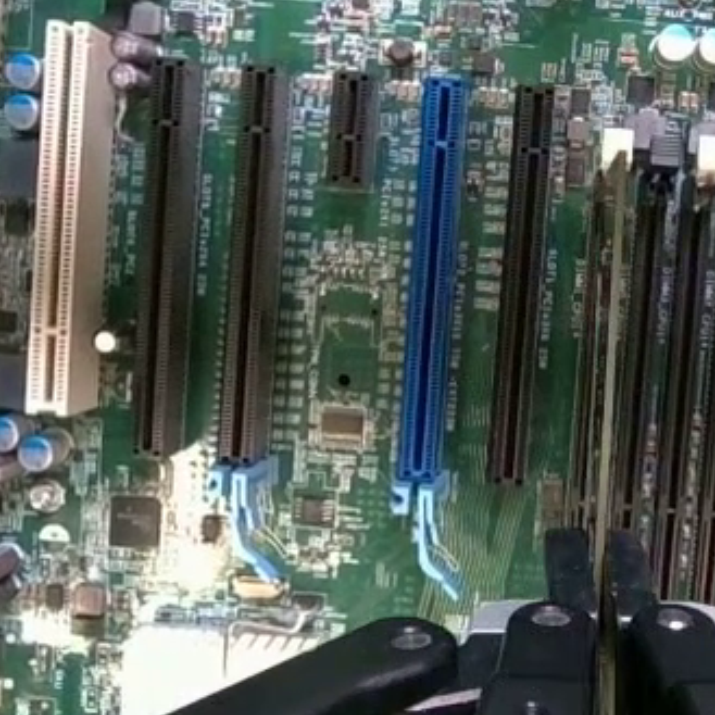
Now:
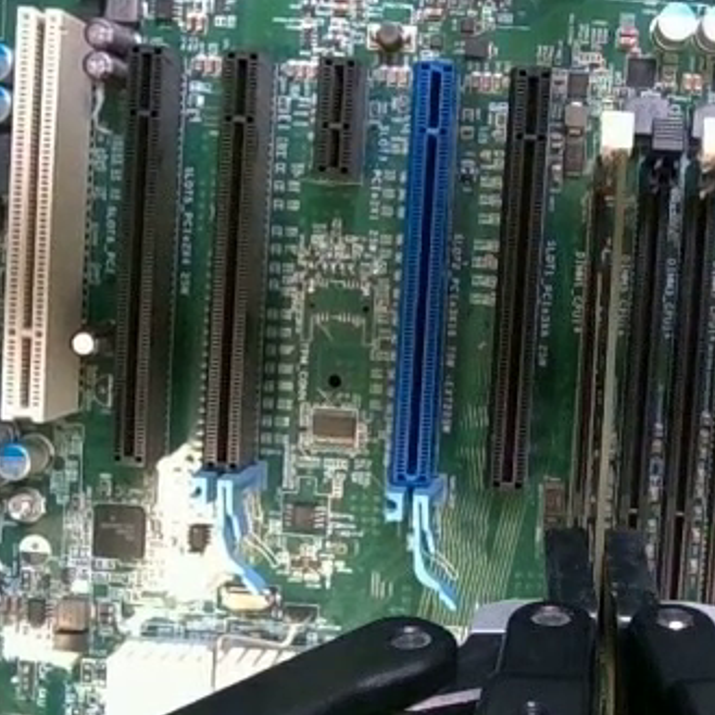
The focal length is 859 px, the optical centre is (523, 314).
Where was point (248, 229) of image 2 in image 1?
[264, 234]
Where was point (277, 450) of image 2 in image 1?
[287, 446]
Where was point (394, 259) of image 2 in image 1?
[402, 264]
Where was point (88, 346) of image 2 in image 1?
[109, 344]
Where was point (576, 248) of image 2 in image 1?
[577, 257]
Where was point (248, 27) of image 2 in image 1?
[266, 41]
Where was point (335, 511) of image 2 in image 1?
[343, 505]
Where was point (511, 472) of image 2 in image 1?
[512, 469]
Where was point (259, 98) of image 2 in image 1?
[276, 110]
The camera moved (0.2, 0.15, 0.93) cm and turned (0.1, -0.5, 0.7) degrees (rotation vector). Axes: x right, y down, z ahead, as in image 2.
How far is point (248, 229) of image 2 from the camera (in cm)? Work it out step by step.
In image 1: (264, 234)
Lens distortion: small
Corrected for the turn = (264, 234) rotated by (-0.1, 0.5, -0.7) degrees = (271, 239)
Shift in x = 271 - 248 = 23 px
Pixels from centre = 271 - 523 = -252 px
Depth = (focal length × move right - pixels from centre × move ahead) / shift = (859 × 0.2 - (-252) × 0.93) / 23 = (171.8 - (-234.36)) / 23 = 406.16 / 23 = 17.7 cm
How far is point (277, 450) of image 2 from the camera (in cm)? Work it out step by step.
In image 1: (287, 446)
Lens distortion: small
Corrected for the turn = (287, 446) rotated by (-0.1, 0.5, -0.7) degrees = (297, 450)
Shift in x = 297 - 277 = 20 px
Pixels from centre = 297 - 523 = -226 px
Depth = (focal length × move right - pixels from centre × move ahead) / shift = (859 × 0.2 - (-226) × 0.93) / 20 = (171.8 - (-210.18)) / 20 = 381.98 / 20 = 19.1 cm
